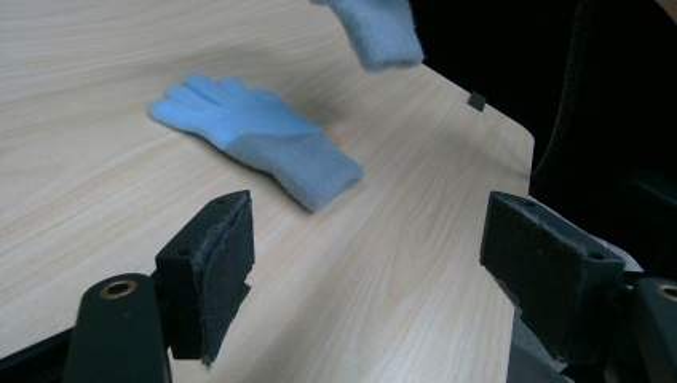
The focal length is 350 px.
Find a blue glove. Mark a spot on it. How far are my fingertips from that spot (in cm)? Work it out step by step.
Where the fingertips would meet: at (368, 214), depth ≈ 11.4 cm
Blue glove: at (243, 118), depth ≈ 22.3 cm
Forward = object depth - fingertip depth = 22.3 - 11.4 = 10.9 cm
Right of the fingertips ≈ -7.1 cm
Down from the fingertips ≈ -5.4 cm
Total distance = √(forward² + right² + down²) = √(10.9² + (-7.1)² + (-5.4)²) = 14.1 cm
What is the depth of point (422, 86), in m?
0.401
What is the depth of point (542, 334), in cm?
7.5
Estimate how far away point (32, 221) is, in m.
0.144
